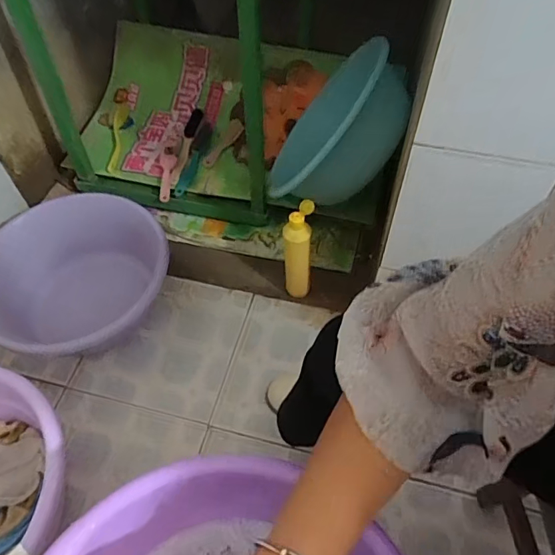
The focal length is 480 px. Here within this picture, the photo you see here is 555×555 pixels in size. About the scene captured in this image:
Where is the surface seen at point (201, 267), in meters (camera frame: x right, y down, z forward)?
(-0.167, -0.023, 1.069)

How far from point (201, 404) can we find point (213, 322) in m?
0.172

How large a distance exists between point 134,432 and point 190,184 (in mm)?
569

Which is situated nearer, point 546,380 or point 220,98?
point 546,380

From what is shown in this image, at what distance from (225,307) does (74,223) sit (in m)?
0.352

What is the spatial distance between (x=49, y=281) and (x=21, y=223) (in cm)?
12.8

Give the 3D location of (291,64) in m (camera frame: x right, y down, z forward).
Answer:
(0.035, -0.548, 1.247)

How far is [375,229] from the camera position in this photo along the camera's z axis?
1086 mm

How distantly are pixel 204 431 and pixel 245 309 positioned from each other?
25.7cm

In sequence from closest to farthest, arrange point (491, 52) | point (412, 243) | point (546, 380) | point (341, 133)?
point (546, 380) < point (491, 52) < point (412, 243) < point (341, 133)

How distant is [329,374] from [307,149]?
0.706m

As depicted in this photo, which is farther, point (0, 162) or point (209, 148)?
point (209, 148)

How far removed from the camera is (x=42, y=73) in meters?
1.028

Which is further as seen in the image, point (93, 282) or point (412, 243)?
point (93, 282)

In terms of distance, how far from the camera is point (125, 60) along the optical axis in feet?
4.060

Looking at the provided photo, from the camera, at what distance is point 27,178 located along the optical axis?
1127 mm

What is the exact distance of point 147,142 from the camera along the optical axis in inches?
49.03

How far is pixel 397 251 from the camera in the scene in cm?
71.5

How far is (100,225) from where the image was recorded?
99.1 centimetres

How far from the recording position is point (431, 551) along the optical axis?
75.0cm

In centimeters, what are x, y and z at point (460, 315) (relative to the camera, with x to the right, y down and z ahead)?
(12.7, 2.6, 33.6)

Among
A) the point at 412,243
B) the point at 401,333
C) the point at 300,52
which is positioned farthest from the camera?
the point at 300,52

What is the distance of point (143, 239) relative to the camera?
1.009 metres
